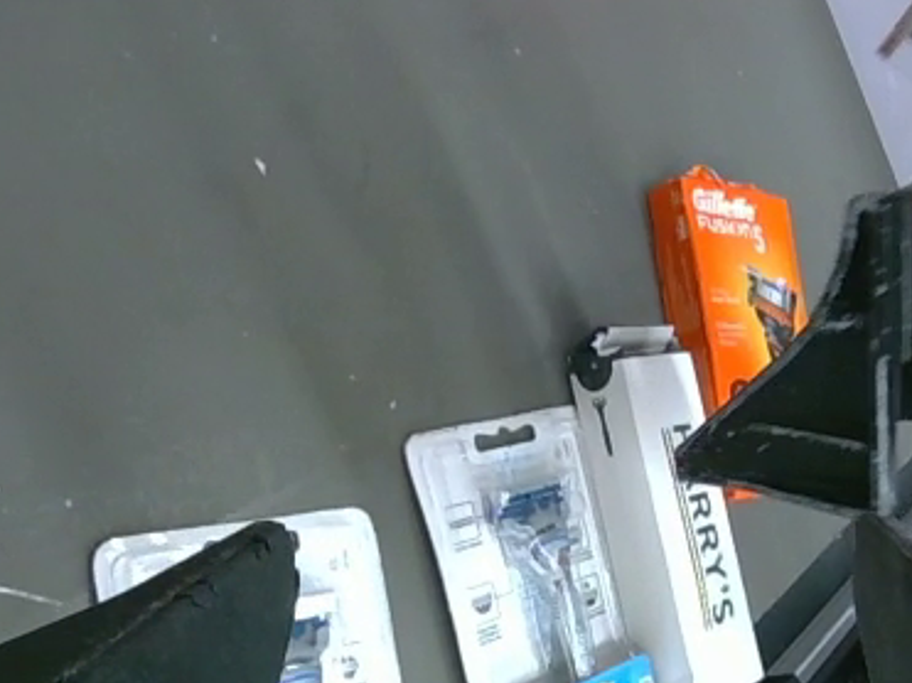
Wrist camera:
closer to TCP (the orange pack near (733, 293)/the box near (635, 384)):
the box
